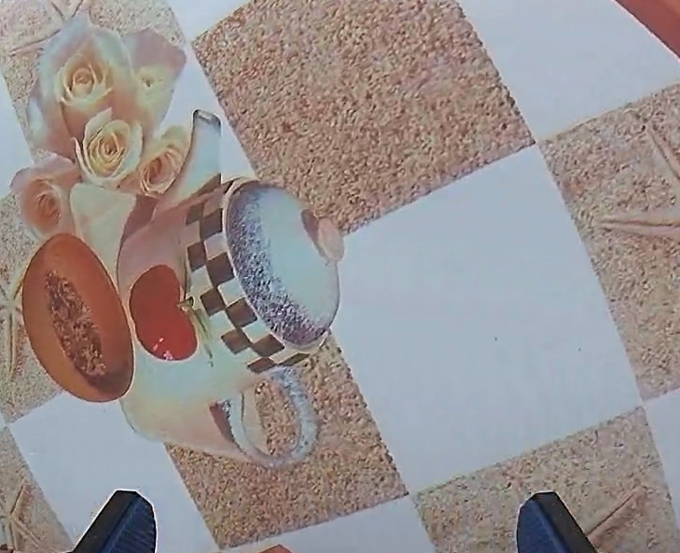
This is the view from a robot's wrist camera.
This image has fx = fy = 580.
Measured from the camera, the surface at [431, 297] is 17.9 centimetres away.
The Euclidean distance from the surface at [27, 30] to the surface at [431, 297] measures 20.5 centimetres.
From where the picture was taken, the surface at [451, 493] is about 18.4 centimetres away.
